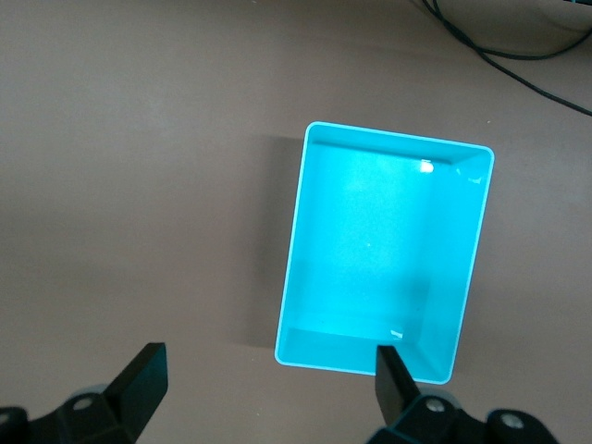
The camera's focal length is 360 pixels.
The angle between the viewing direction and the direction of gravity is 5 degrees.
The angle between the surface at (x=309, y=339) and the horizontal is 85 degrees.
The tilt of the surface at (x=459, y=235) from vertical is 4 degrees.
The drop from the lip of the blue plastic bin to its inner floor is 109 millimetres.
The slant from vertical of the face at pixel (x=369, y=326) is 86 degrees.
